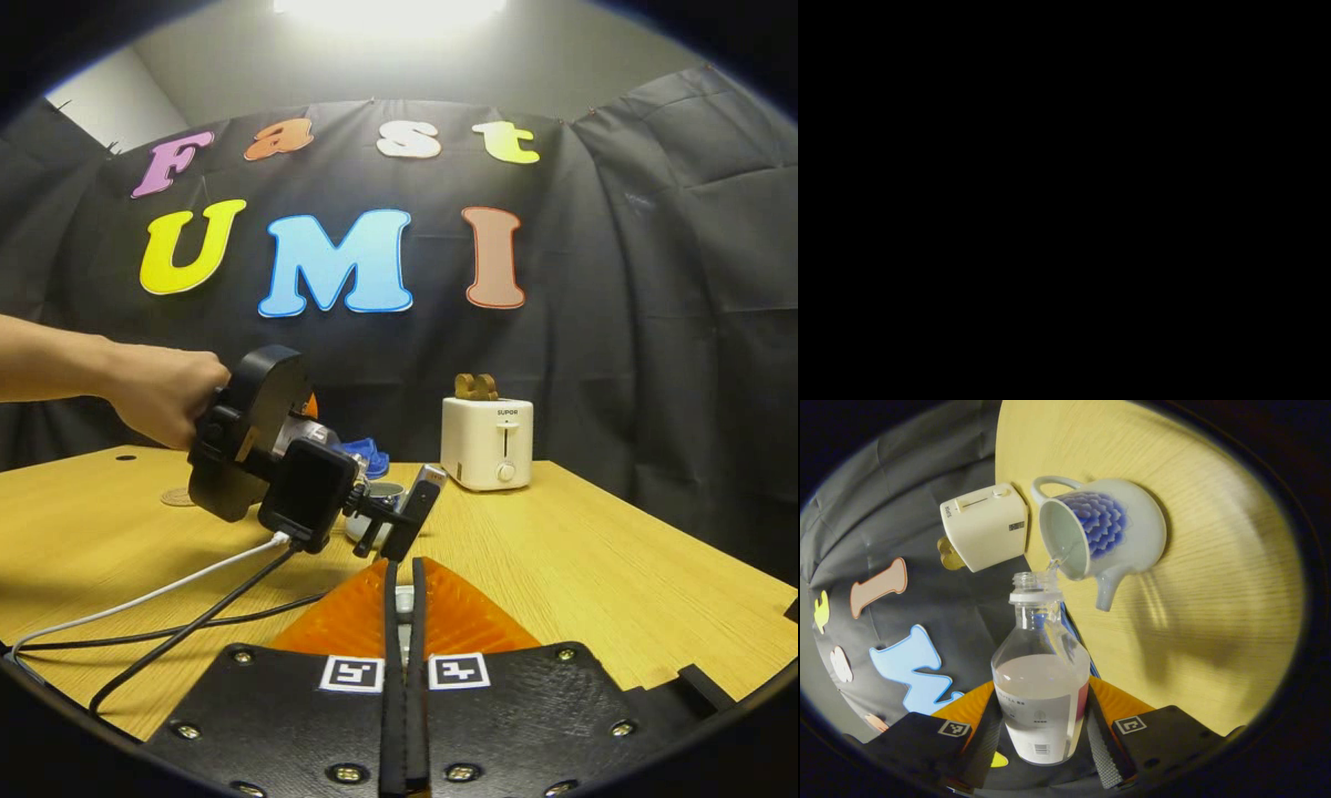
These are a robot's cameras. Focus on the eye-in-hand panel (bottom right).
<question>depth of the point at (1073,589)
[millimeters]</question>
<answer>311 millimeters</answer>
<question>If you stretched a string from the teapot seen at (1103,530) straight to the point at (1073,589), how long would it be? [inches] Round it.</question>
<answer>9 inches</answer>
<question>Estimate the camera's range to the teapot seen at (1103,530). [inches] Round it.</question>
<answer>3 inches</answer>
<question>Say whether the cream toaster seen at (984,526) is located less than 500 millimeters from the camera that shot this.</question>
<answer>yes</answer>
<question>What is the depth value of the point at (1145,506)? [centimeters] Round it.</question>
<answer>9 centimeters</answer>
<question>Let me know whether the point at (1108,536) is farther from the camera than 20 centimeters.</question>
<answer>no</answer>
